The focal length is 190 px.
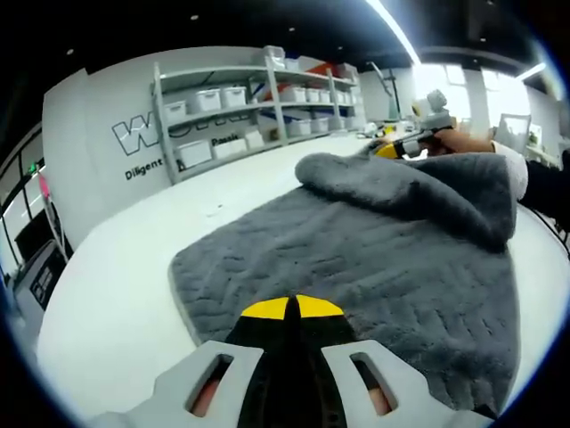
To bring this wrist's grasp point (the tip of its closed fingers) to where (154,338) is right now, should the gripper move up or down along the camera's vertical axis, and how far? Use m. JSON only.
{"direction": "down", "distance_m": 0.054}

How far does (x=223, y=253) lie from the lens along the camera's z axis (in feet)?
0.588

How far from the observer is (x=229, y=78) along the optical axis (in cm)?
205.6

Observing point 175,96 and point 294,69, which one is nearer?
point 175,96

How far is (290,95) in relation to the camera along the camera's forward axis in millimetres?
2578

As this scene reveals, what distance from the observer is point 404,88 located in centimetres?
377.9

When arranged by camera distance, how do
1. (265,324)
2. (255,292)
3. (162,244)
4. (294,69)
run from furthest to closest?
(294,69) → (162,244) → (255,292) → (265,324)

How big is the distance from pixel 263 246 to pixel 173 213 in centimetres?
32.5

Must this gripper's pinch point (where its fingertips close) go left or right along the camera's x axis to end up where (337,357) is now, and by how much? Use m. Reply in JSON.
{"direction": "right", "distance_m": 0.022}

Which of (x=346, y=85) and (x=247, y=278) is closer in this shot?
(x=247, y=278)

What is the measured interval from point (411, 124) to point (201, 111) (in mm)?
2031

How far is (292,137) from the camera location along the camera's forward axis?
9.342 ft

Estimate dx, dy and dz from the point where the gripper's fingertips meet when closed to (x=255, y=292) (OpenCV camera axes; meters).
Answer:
(-0.022, 0.008, 0.006)

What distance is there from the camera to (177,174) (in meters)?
1.673

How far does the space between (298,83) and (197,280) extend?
401.2 centimetres

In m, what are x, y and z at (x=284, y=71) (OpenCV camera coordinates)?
(-0.061, -2.105, 2.236)

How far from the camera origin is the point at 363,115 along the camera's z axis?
437.5 cm

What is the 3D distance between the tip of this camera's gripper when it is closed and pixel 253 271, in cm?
3.6

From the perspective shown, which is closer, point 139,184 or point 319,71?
point 139,184

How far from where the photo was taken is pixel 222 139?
8.194 ft

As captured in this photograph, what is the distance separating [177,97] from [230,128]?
0.960 meters

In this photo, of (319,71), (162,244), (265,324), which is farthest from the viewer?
(319,71)

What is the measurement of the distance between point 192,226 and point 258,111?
3.004m

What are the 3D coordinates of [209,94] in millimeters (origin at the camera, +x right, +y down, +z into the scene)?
(-848, -1283, 1608)

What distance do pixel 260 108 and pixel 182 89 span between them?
1259 mm

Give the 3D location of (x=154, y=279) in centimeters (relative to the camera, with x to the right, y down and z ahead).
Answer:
(-16.2, 7.9, 17.6)

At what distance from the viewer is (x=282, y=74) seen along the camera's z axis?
237.2 centimetres
